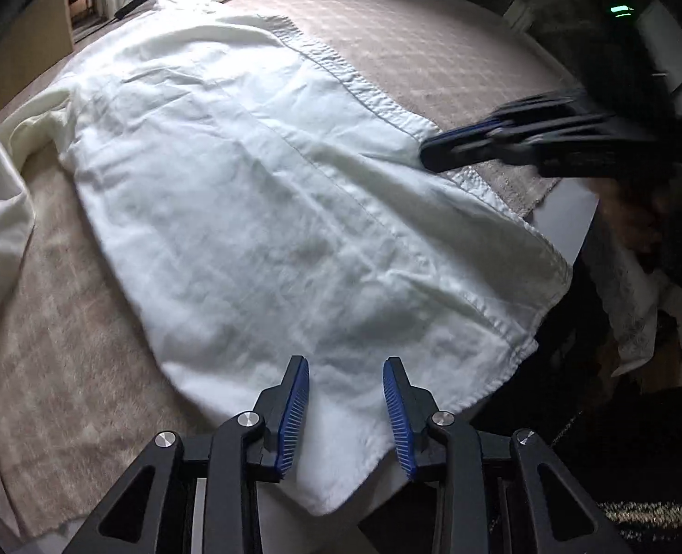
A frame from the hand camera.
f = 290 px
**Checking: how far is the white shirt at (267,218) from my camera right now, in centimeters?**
Depth: 13.7 centimeters.

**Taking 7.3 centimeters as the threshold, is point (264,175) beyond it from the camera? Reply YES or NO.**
YES.

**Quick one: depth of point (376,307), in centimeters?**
Close to 12.9 centimeters.

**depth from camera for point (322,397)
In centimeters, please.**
That's 11.5 centimeters.

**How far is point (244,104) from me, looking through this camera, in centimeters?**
The depth is 16.8 centimeters.

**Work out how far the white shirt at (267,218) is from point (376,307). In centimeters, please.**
Straight line: 6.9 centimeters.

